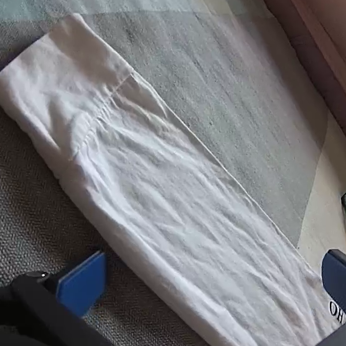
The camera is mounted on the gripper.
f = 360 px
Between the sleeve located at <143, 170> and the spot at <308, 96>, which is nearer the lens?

the sleeve located at <143, 170>

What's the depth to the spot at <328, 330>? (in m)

0.289m

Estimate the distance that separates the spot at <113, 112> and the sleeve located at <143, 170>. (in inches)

1.4in

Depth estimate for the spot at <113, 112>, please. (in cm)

20.0cm

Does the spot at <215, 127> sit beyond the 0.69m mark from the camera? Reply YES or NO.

NO

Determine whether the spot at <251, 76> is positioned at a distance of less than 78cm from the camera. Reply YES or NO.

YES

